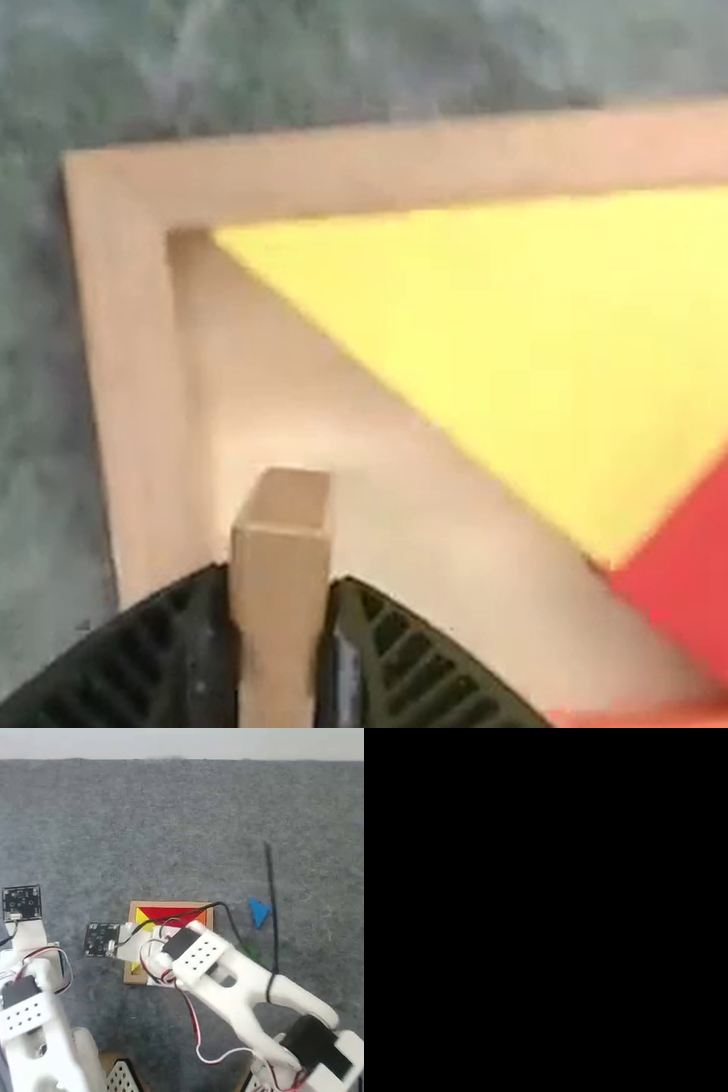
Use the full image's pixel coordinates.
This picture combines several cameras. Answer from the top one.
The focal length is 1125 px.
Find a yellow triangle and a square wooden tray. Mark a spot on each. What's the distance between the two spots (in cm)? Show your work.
Yellow triangle: at (594, 331), depth ≈ 13.9 cm
Square wooden tray: at (111, 406), depth ≈ 13.1 cm
Difference in the image plane ≈ 5.9 cm
Depth difference = 13.9 - 13.1 = 0.8 cm
Straight-line distance = sqrt(difference in the image plane^2 + depth difference^2) = sqrt(5.9^2 + 0.8^2) = 6.0 cm
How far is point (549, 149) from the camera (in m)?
0.133
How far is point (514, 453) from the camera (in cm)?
14.1
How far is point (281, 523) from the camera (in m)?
0.119
